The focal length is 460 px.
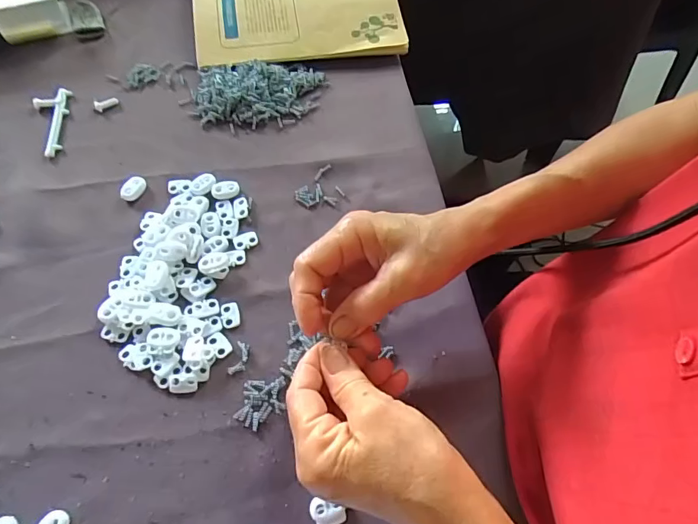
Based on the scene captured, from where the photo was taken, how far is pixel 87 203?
390 millimetres

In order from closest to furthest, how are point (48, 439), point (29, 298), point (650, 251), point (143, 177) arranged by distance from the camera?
point (650, 251) < point (48, 439) < point (29, 298) < point (143, 177)

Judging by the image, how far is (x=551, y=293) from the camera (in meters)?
0.345

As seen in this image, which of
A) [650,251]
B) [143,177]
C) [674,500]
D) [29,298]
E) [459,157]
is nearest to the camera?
[674,500]

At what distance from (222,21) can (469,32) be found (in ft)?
1.028

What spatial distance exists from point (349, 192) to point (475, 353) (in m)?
0.169

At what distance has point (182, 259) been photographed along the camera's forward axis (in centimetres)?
36.3

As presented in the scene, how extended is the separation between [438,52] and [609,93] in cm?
32.6

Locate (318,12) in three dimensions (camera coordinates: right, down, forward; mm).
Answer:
(-31, -261, 476)

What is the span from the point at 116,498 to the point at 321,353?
0.160m

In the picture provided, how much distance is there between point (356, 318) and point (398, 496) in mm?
95

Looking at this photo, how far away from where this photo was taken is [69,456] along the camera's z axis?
1.017 feet

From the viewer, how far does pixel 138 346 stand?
0.336 metres

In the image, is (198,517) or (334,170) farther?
(334,170)

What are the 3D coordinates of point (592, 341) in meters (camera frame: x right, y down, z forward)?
(0.151, 0.049, 0.281)

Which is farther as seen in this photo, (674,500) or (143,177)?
(143,177)

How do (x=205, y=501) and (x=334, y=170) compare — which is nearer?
(x=205, y=501)

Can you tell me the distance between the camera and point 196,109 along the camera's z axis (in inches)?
17.04

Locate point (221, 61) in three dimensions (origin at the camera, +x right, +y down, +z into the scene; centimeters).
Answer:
(-12.4, -19.6, 45.3)

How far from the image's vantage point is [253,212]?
0.388 m

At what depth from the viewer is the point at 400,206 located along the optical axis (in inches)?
15.72

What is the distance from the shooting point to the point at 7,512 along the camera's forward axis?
29.6 centimetres

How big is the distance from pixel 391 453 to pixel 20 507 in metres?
0.238
